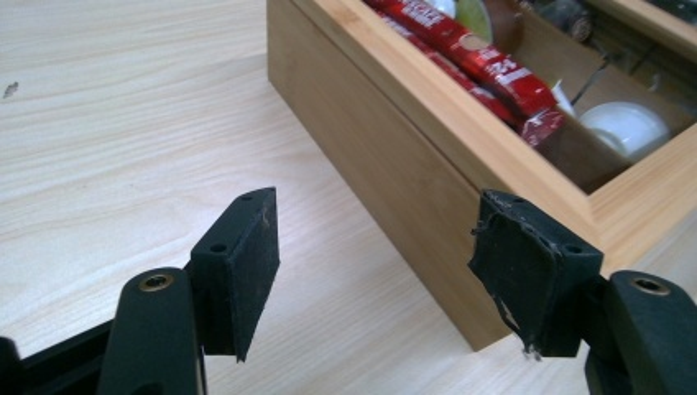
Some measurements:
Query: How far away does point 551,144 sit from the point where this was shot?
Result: About 7.3 in.
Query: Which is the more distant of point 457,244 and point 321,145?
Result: Point 321,145.
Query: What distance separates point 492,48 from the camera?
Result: About 7.3 in.
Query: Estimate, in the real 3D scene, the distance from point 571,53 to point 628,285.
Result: About 8.4 in.
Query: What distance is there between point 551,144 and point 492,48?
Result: About 2.3 in.
